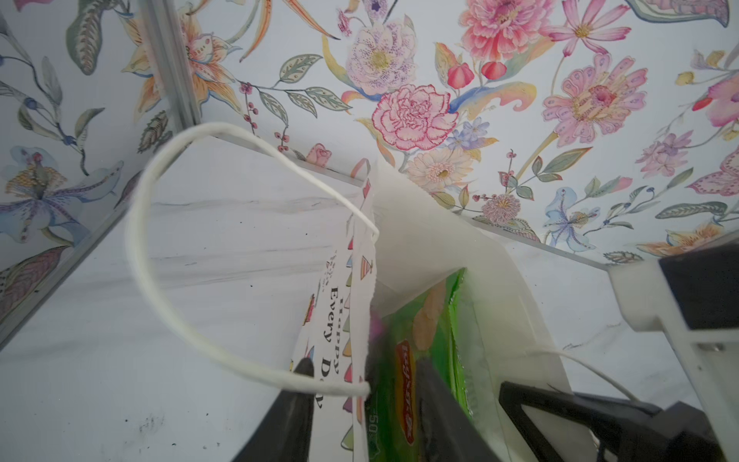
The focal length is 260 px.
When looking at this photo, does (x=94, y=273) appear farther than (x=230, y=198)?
No

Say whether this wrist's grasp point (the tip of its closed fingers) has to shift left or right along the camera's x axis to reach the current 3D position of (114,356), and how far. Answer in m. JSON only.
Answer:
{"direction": "left", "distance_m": 0.299}

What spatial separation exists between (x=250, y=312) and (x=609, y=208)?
2.552ft

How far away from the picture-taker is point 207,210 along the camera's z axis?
44.7 centimetres

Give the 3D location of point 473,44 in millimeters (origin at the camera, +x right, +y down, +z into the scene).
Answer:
(169, -266, 407)

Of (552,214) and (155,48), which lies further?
(552,214)

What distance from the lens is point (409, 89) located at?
469mm

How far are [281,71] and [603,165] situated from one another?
2.148 ft

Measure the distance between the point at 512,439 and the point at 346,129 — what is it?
50.4 centimetres

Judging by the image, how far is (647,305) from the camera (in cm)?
12.4

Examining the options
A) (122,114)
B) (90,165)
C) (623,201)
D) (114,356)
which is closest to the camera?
(114,356)

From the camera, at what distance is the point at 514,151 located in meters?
0.53

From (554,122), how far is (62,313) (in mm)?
788

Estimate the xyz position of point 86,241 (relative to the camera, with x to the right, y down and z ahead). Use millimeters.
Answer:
(-450, 25, 416)

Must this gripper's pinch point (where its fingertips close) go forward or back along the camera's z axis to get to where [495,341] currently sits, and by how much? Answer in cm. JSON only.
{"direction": "forward", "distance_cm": 11.1}

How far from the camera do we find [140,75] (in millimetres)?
428

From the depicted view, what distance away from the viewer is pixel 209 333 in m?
0.35

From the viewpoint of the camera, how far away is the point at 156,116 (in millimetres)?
487

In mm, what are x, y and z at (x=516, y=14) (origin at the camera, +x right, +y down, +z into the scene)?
(218, -285, 374)

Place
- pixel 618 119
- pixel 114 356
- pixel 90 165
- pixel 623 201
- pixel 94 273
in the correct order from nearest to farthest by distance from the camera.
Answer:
1. pixel 114 356
2. pixel 94 273
3. pixel 90 165
4. pixel 618 119
5. pixel 623 201

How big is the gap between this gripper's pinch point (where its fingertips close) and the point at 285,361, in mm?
309

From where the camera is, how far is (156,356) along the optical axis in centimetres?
32.0

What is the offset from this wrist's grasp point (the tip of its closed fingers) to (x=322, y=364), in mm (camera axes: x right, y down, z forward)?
(-25, 27, 62)

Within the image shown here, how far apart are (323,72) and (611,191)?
64.9 centimetres

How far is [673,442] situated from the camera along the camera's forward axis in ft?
0.38

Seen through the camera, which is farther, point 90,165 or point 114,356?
point 90,165

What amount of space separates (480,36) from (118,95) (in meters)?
0.57
